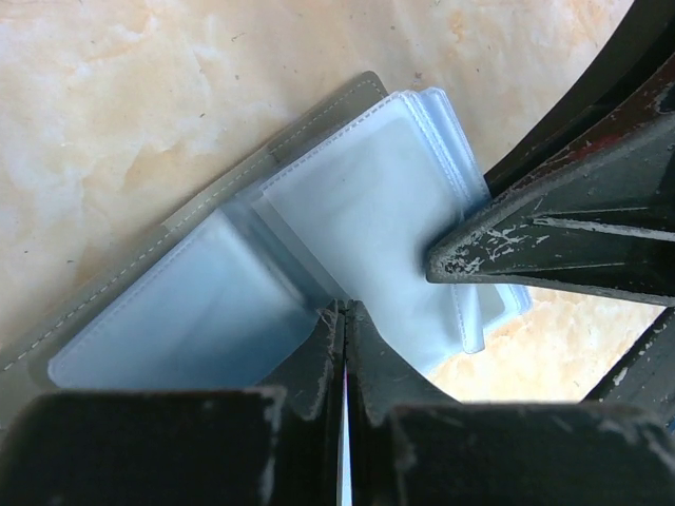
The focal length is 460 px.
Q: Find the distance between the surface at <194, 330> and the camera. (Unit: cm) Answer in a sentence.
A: From the viewpoint of this photo, the surface at <194, 330> is 12.8 cm away.
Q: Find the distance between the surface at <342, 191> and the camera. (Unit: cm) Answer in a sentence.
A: From the viewpoint of this photo, the surface at <342, 191> is 13.4 cm away.
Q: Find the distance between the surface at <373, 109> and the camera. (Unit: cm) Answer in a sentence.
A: From the viewpoint of this photo, the surface at <373, 109> is 13.1 cm away.
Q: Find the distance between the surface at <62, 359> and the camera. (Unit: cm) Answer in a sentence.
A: From the viewpoint of this photo, the surface at <62, 359> is 11.4 cm away.
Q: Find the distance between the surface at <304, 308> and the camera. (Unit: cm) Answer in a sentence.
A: From the viewpoint of this photo, the surface at <304, 308> is 14.4 cm away.
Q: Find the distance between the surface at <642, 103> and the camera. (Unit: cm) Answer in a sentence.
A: From the viewpoint of this photo, the surface at <642, 103> is 11.0 cm away.
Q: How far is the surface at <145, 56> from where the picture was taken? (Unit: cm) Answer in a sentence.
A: Along the camera's viewing axis, the surface at <145, 56> is 13.2 cm out.
